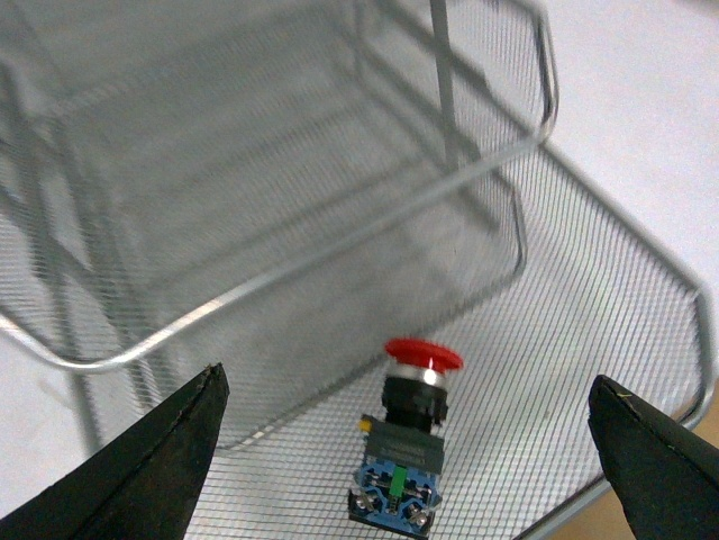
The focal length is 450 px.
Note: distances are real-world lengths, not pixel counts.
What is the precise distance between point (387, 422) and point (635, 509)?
0.465 feet

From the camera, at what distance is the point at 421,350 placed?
0.746ft

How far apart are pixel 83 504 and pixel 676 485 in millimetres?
94

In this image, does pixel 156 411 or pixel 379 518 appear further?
pixel 379 518

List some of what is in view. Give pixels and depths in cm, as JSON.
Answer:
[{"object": "button", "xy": [410, 451], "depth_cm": 20.4}]

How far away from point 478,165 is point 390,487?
15.6 centimetres

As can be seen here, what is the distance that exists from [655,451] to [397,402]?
0.488 ft

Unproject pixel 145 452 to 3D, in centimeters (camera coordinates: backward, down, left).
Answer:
(-7.2, 2.9, 3.5)

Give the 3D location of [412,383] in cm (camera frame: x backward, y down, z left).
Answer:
(-22.1, 5.2, -2.7)

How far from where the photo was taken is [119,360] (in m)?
0.178

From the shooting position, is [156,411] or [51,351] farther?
[51,351]

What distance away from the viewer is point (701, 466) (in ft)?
0.238

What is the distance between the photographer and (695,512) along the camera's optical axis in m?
0.073

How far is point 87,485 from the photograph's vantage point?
2.58 inches

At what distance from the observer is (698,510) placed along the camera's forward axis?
0.237 feet

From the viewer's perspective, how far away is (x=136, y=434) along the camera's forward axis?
7.6cm

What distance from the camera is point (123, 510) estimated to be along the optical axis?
0.217 feet
